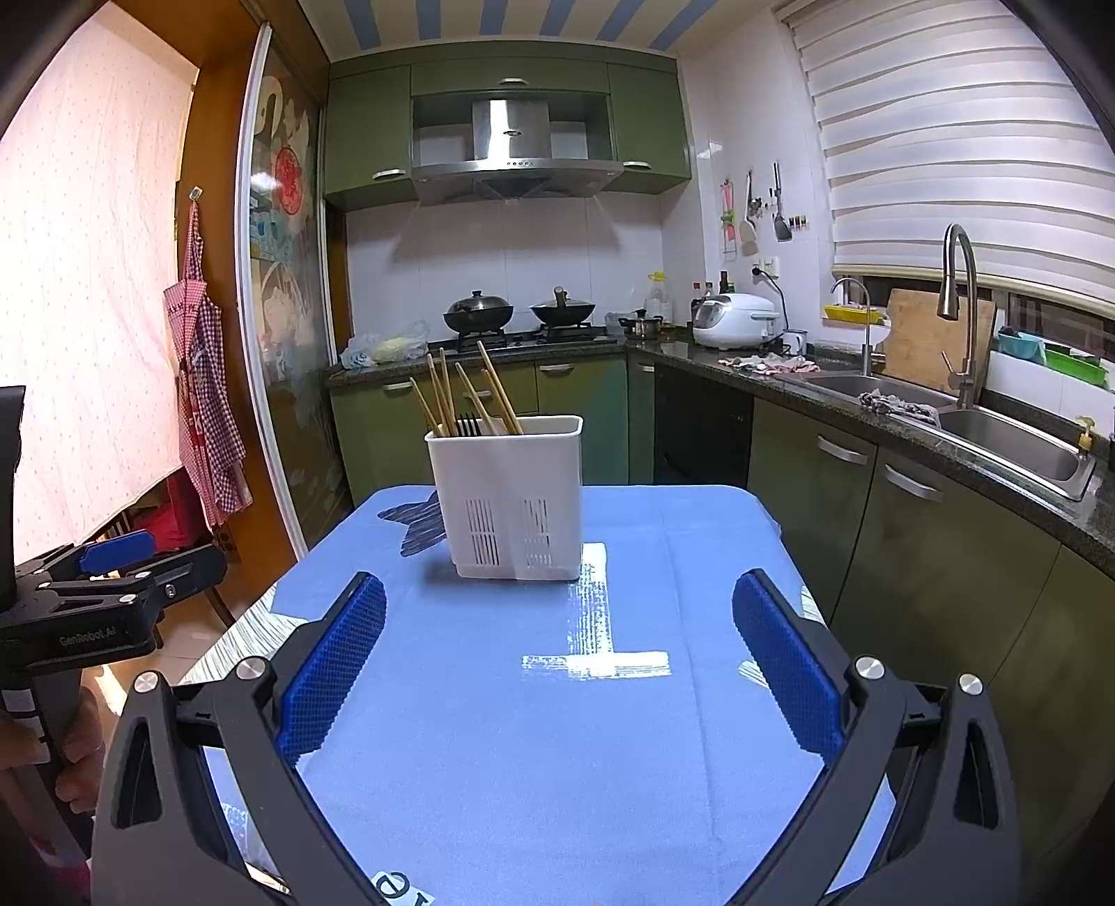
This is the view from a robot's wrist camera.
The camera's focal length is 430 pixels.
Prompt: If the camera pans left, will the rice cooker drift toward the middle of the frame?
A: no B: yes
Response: A: no

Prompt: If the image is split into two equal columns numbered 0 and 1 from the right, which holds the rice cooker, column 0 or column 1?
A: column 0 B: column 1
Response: A: column 0

